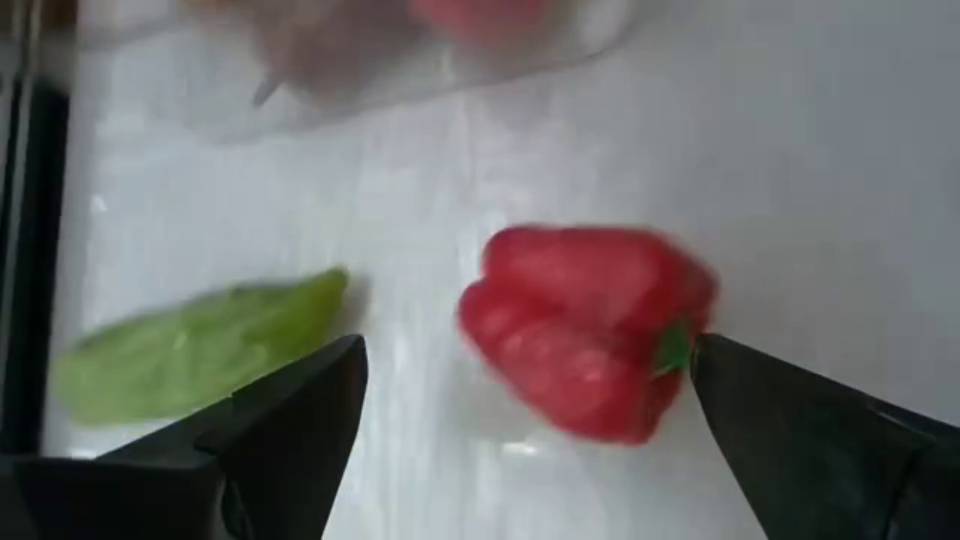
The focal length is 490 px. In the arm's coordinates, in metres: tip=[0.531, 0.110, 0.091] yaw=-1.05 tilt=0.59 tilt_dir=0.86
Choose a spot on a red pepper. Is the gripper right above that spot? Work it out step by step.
Red pepper: pixel (585, 309)
Going straight down, the gripper lands at: (541, 363)
Gap right in the picture ≈ 0.012 m
Gap up in the picture ≈ 0.015 m
Picture right, in the arm's axes = (cos(yaw), sin(yaw)) = (cos(-1.05), sin(-1.05)) = (0.498, -0.867)
Picture up, in the arm's axes = (-sin(yaw), cos(yaw)) = (0.867, 0.498)
Move = gap right × picture right + gap up × picture up = 0.012 × (0.498, -0.867) + 0.015 × (0.867, 0.498) = (0.019, -0.003) m
Target = tip + move = (0.531, 0.110) + (0.019, -0.003) = (0.550, 0.107) m
Length of the move = √(0.019² + (-0.003)²) = 0.019 m
Lined up (within 0.02 m)? 0.019 < 0.02, so yes
